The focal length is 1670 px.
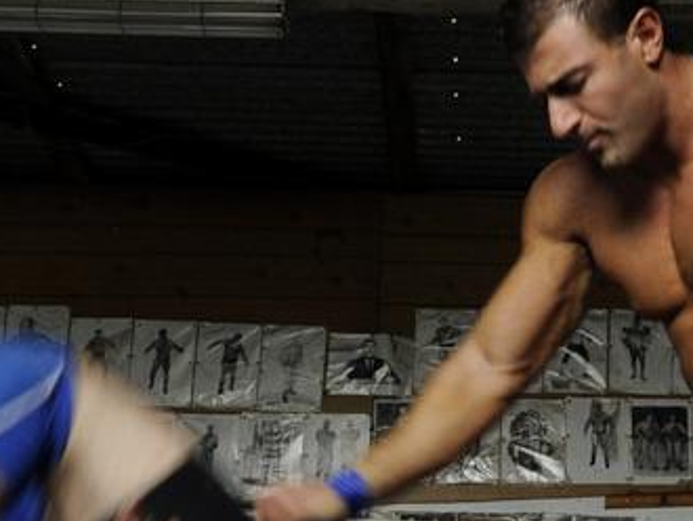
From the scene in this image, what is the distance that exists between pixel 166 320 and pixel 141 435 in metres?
4.12

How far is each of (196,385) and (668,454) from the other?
5.08ft

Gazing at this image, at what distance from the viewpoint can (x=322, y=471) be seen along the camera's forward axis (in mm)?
5351

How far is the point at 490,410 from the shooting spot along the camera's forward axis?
2370mm

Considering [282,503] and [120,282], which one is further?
[120,282]

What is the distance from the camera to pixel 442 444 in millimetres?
2333

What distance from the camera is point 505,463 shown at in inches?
212

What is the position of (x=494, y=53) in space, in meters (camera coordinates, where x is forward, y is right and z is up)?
(4.84, 0.43, 0.60)

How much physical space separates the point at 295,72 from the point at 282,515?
312cm

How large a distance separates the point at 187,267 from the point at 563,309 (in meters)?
3.39

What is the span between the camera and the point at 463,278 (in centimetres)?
562

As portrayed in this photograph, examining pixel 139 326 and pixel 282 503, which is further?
pixel 139 326

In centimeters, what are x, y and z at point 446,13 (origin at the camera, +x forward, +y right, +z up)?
(433, 26, 64)

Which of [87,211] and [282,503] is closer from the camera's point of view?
[282,503]

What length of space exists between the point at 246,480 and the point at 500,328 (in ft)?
10.1

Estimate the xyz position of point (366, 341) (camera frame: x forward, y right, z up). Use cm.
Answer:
(552, 7, -27)

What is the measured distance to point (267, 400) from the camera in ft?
17.9

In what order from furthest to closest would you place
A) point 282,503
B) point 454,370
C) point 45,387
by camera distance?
point 454,370, point 282,503, point 45,387

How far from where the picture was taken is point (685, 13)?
430cm

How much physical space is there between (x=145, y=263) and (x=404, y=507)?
4.04 ft

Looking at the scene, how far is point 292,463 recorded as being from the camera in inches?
212

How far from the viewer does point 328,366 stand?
5493 mm

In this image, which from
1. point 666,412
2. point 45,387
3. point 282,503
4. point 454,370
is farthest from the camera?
point 666,412
